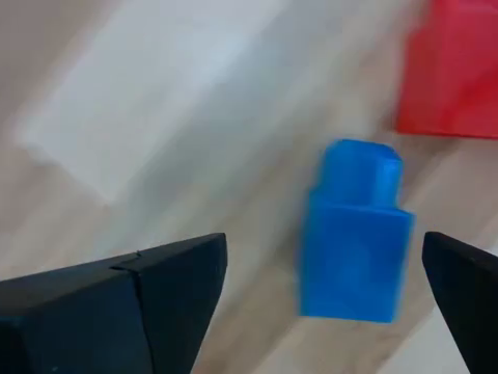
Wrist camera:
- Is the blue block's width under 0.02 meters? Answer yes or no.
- no
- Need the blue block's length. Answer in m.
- 0.059 meters, roughly.
